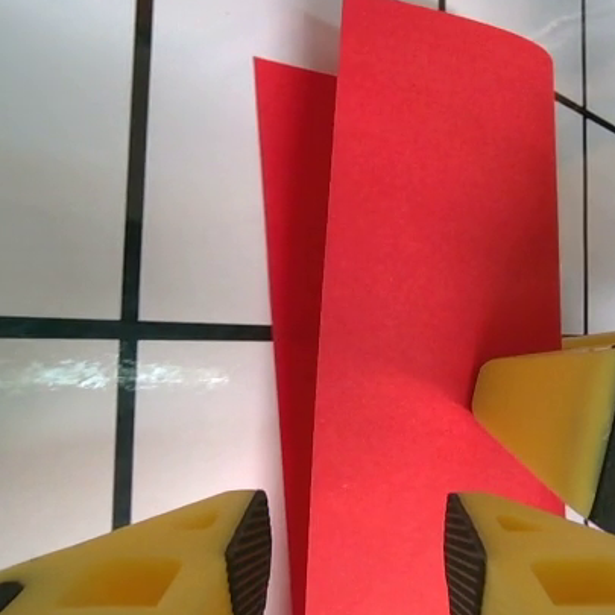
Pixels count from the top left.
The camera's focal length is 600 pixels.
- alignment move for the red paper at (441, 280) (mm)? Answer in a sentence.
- Move 21 mm to the right and 11 mm up to align with the red paper at (441, 280).
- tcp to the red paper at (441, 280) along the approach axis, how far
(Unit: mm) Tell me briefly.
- About 65 mm along the axis.
